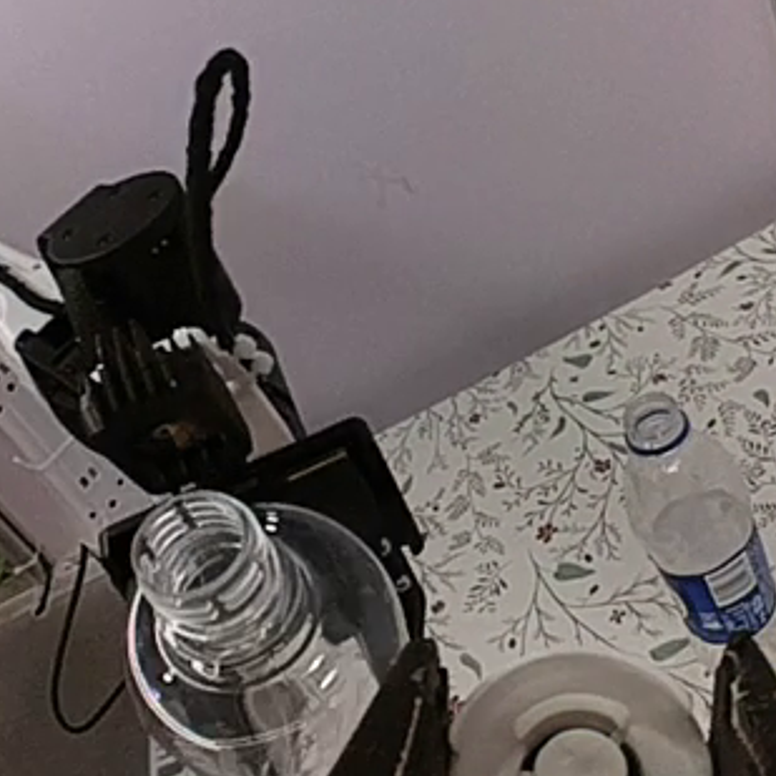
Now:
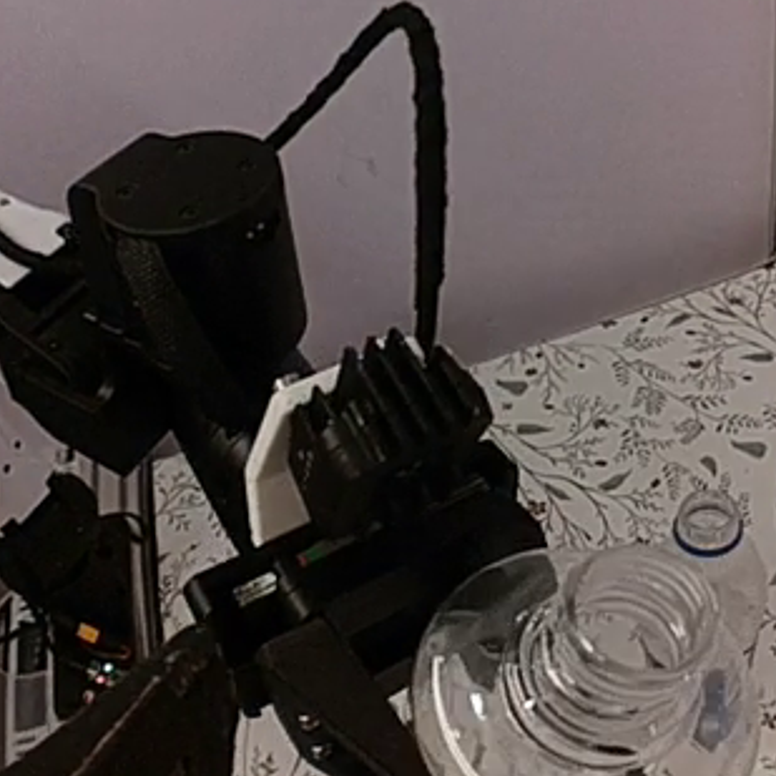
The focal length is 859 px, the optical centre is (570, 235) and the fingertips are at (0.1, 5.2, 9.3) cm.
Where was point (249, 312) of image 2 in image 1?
[172, 313]
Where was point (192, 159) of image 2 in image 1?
[119, 199]
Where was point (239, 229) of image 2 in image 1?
[145, 247]
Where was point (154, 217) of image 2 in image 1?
[81, 249]
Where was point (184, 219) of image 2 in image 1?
[100, 246]
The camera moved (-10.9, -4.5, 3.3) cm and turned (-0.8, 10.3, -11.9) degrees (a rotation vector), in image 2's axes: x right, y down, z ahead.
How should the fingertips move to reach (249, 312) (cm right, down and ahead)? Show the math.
In image 1: (172, 313)
Lens distortion: too large to triangulate
Depth ≈ 23.3 cm
Right of the camera ≈ -9.2 cm
Down from the camera ≈ 2.2 cm
From the fingertips = (right, down, depth) - fingertips = (-9.2, 2.2, 23.3) - (0.1, 5.2, 9.3) = (-9.3, -3.0, 14.0) cm
Would closing now pinch that exact spot? no
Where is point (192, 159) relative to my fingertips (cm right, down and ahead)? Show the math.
In image 1: (119, 199)
Lens distortion: too large to triangulate
Depth ≈ 24.1 cm
Right of the camera ≈ -11.4 cm
Down from the camera ≈ -2.3 cm
From the fingertips = (right, down, depth) - fingertips = (-11.4, -2.3, 24.1) - (0.1, 5.2, 9.3) = (-11.5, -7.5, 14.8) cm
Would closing now pinch that exact spot? no
